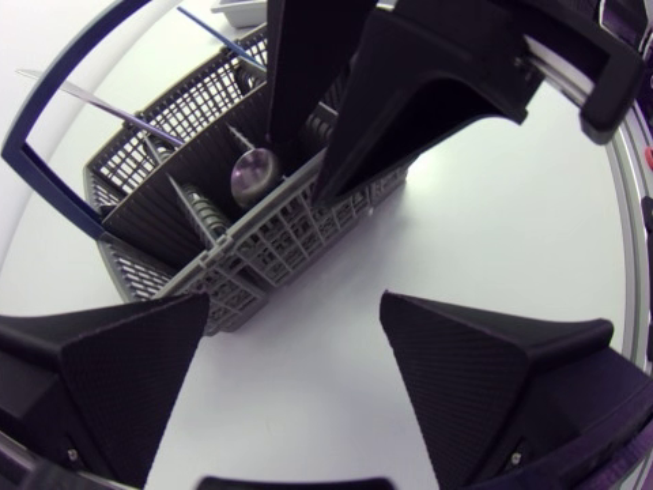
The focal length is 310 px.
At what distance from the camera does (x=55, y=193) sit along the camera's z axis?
115mm

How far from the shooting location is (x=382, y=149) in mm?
89

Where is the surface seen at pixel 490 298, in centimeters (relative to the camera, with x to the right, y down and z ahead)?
(13.4, 4.5, 22.4)

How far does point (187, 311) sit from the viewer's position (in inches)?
3.42

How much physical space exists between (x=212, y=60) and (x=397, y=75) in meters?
0.20

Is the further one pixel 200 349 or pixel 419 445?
pixel 200 349

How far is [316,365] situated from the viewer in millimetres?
227

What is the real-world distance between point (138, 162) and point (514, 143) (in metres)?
0.36

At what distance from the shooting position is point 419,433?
0.20m

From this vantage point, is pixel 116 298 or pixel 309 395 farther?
pixel 116 298

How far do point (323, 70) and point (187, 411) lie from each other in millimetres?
274

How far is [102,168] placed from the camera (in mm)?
194

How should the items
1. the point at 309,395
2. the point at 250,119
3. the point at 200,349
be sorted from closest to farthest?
1. the point at 250,119
2. the point at 309,395
3. the point at 200,349

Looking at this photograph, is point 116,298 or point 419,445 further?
point 116,298

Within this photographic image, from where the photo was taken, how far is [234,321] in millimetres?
226

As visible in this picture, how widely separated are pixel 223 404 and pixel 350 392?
0.343 feet

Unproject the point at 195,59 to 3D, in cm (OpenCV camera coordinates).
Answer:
(-21.0, -30.3, 40.4)

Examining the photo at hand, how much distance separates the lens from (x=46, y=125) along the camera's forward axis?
376 mm

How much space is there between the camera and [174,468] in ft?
0.66

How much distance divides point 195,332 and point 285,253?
105mm

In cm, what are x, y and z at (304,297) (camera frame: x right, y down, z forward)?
(-1.8, 4.3, 24.8)

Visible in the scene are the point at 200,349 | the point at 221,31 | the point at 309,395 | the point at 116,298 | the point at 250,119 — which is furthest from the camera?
the point at 221,31

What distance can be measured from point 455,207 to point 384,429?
0.629 ft
